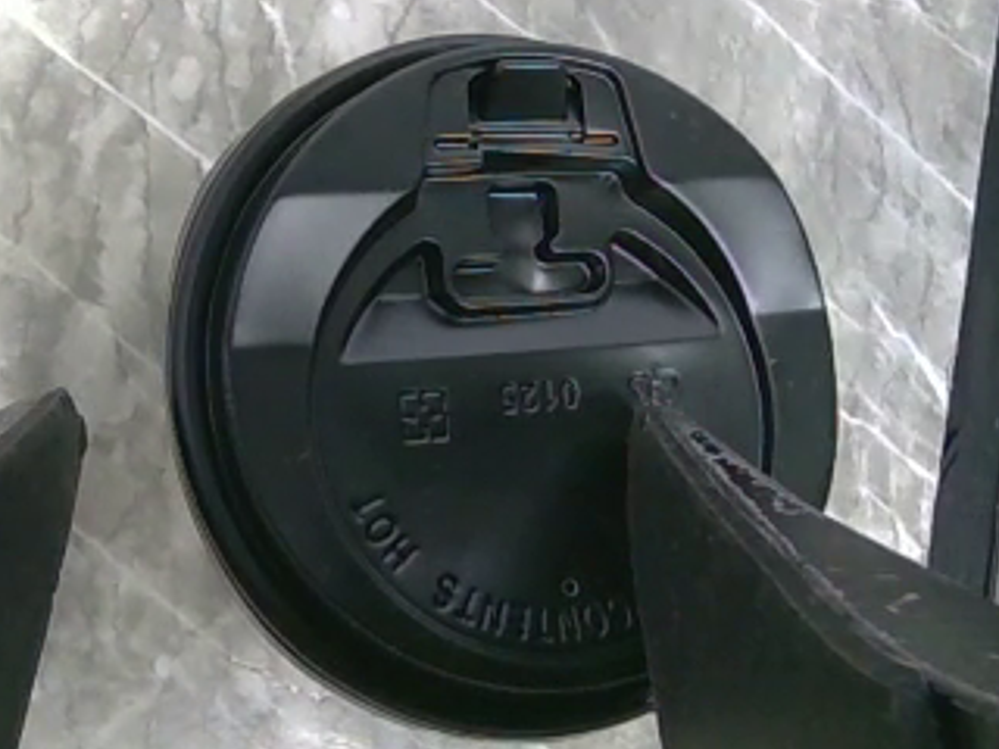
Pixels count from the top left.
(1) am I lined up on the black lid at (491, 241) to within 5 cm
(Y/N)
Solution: Y
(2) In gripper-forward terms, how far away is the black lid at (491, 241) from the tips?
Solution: 1.7 cm
